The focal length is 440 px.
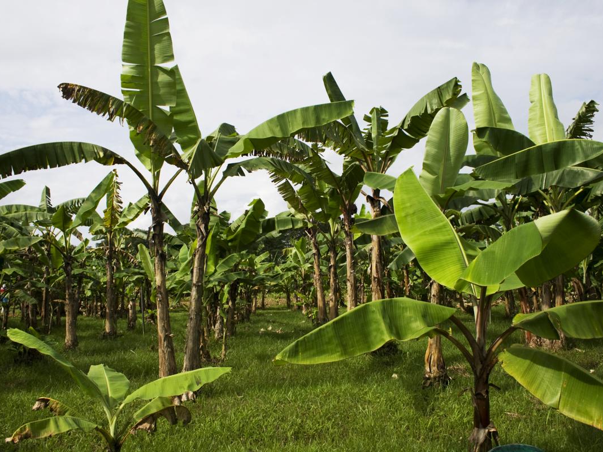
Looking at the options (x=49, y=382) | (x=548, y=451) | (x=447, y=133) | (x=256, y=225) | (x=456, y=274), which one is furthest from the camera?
(x=256, y=225)

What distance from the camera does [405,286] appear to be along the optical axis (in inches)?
705

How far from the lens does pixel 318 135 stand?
7.81 metres

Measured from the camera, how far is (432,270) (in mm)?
3833

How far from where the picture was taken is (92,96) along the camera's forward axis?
5843 millimetres

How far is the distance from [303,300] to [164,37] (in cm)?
1835

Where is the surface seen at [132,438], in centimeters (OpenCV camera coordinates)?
(-206, 260, 543)

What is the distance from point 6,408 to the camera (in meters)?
6.63

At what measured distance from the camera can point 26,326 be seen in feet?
52.9

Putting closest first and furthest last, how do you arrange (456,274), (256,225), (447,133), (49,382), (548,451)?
(456,274) < (548,451) < (447,133) < (49,382) < (256,225)

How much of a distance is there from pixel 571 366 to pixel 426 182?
3084 mm

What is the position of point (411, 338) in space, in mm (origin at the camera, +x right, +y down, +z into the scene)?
(926, 946, 3693)

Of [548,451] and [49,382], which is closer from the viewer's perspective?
[548,451]

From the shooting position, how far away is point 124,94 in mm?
6619

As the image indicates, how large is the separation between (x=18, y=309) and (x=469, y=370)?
1407 inches

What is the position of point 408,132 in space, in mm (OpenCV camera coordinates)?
(2051, -1784, 8400)

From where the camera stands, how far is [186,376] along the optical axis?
4306 mm

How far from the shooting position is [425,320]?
142 inches

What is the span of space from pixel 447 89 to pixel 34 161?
22.2ft

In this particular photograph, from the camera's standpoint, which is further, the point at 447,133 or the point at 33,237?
the point at 33,237

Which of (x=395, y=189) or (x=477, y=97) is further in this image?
(x=477, y=97)

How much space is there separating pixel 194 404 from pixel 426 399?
11.6 feet

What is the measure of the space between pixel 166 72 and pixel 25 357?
7.24m
